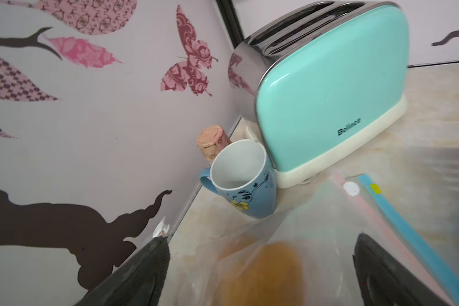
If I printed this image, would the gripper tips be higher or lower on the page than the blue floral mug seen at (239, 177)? lower
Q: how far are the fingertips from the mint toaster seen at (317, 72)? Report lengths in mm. 198 millimetres
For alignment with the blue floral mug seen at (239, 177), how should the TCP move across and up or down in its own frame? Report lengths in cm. left by 2.8 centimetres, then down by 9.4 centimetres
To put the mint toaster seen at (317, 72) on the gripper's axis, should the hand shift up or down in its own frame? up
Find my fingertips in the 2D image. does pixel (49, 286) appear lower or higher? lower
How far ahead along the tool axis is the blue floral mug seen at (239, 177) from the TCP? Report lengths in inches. 6.8 inches
